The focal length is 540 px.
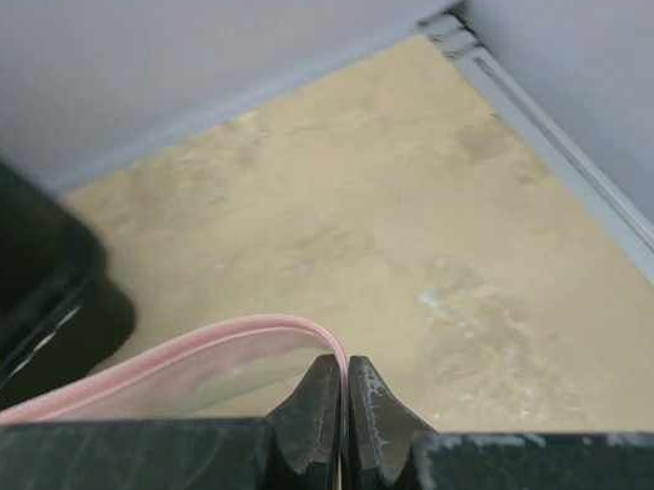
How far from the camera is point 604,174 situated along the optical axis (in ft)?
1.572

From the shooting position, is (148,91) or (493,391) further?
(148,91)

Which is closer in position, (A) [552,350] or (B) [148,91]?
(A) [552,350]

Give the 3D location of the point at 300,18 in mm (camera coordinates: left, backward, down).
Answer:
(24, -499, -210)

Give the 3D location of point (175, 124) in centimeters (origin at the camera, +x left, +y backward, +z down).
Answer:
(14.5, -52.8, -11.6)

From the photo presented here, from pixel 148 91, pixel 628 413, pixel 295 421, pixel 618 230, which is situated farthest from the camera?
pixel 148 91

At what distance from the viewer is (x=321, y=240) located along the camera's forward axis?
45.8 centimetres

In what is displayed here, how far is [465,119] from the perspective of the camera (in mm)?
500

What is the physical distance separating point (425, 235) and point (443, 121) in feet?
0.403

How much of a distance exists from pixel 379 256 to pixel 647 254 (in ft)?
0.721

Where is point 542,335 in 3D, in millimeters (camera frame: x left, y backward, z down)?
(-161, -399, 68)

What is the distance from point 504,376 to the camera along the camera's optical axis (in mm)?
389

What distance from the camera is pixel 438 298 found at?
42.3 centimetres

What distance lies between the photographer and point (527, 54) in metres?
0.528

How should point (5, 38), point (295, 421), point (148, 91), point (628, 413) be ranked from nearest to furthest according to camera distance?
point (295, 421) → point (628, 413) → point (5, 38) → point (148, 91)

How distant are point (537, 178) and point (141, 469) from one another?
477 mm

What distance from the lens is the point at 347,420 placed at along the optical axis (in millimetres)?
101

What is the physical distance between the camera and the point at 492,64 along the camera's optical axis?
551mm

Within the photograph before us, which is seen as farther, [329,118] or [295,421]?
[329,118]

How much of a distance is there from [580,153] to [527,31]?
0.427 feet

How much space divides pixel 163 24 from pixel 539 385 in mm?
404

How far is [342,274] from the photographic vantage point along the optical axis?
44.2 cm

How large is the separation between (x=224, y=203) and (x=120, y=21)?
0.543 ft
